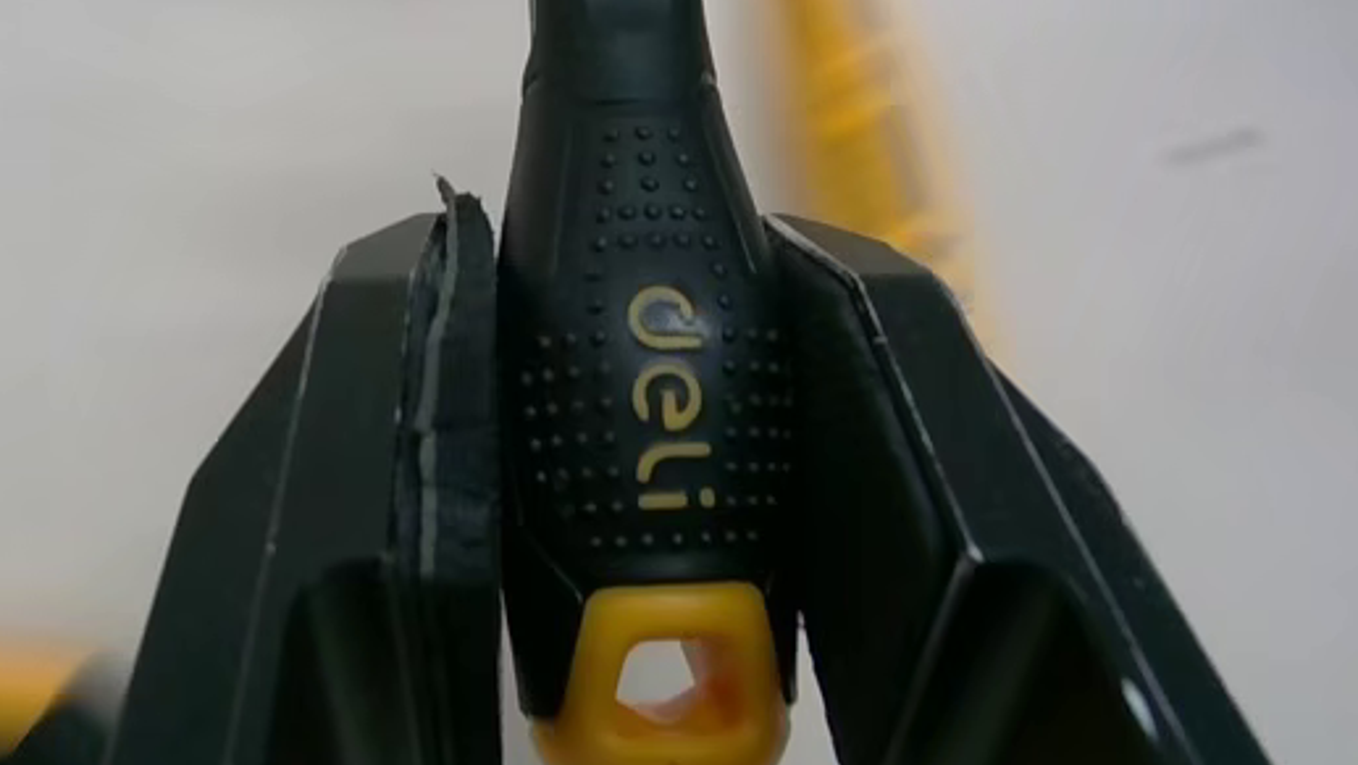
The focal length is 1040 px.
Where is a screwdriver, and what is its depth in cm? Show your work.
Position in the image: (639, 316)
Edge pixels: (504, 252), (769, 249)
Size in pixels = √((769 − 504)² + (252 − 249)²) = 265 px
Real size ≈ 2.1 cm
Depth = focal length × real size ÷ size in pixels = 1040 × 2.1 ÷ 265 = 8.2 cm
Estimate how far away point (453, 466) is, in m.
0.062
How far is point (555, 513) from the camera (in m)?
0.073
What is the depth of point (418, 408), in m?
0.064
